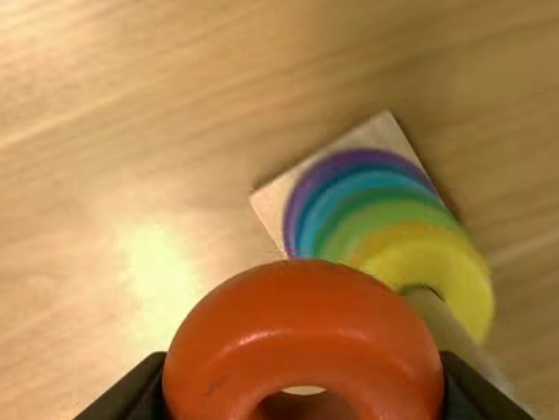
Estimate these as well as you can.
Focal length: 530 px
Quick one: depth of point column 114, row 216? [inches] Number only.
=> 11.3
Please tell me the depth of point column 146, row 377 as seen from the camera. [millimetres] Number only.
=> 81
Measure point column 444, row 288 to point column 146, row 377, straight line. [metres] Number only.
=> 0.097
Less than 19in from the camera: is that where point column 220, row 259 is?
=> yes
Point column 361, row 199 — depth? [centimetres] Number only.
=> 18.9
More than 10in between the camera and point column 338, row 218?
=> no
